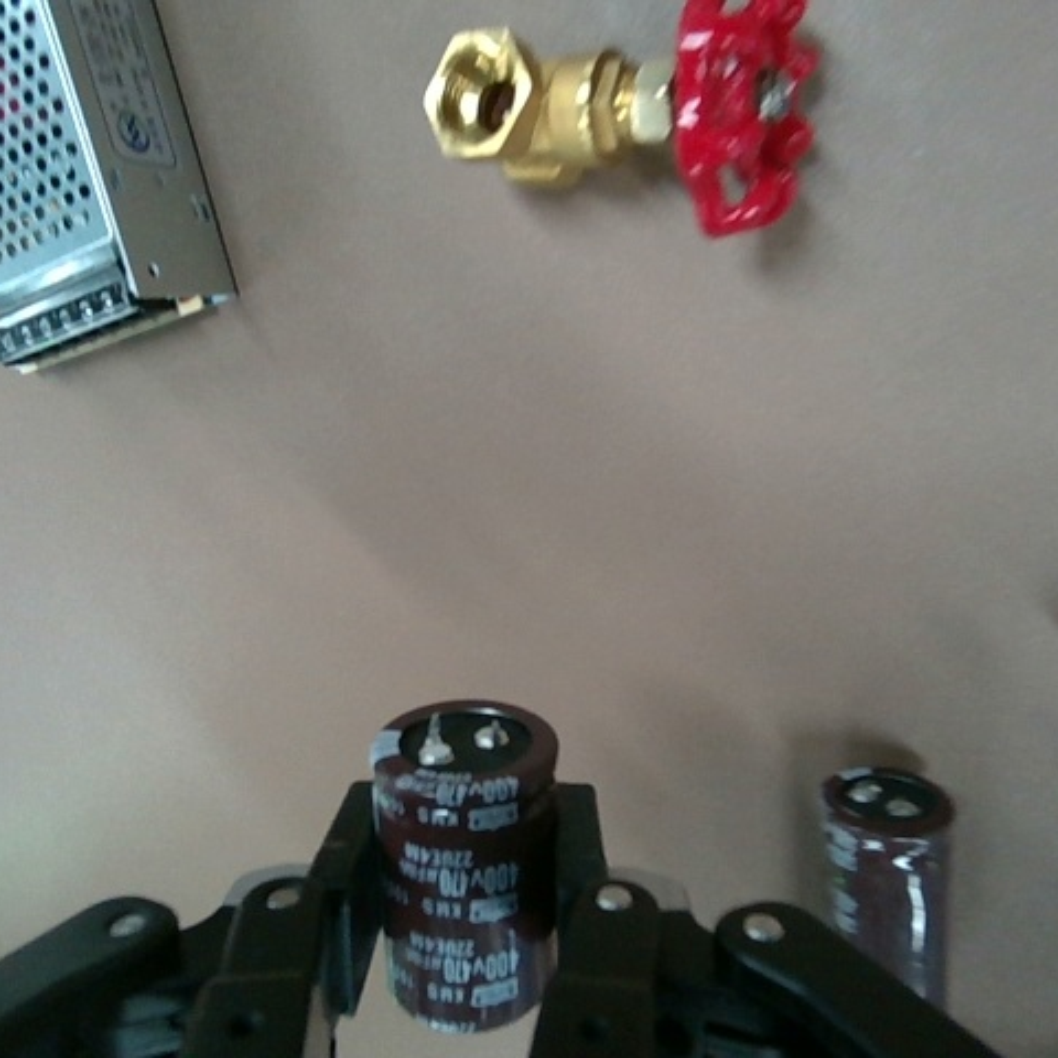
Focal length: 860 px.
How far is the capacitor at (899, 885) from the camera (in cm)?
18.9
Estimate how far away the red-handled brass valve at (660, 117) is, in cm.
18.0
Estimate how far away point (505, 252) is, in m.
0.219
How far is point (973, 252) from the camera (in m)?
0.179
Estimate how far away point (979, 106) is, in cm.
17.2
